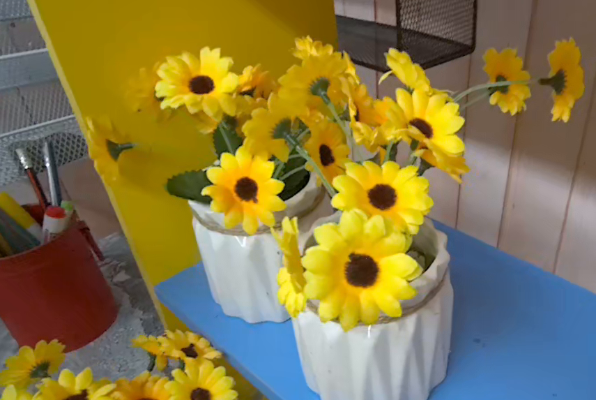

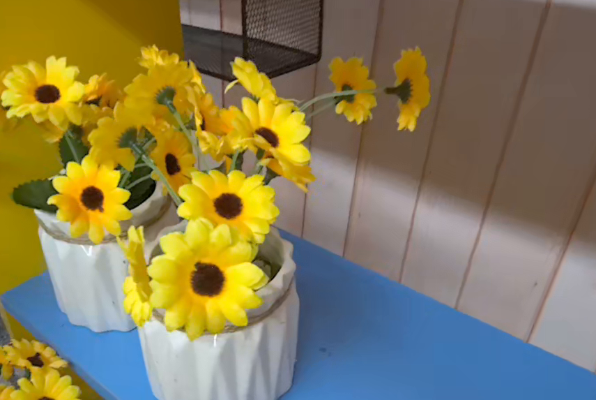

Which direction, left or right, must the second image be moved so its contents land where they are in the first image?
Right

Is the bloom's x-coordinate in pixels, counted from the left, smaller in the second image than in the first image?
Yes

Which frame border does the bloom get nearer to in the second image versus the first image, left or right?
Left

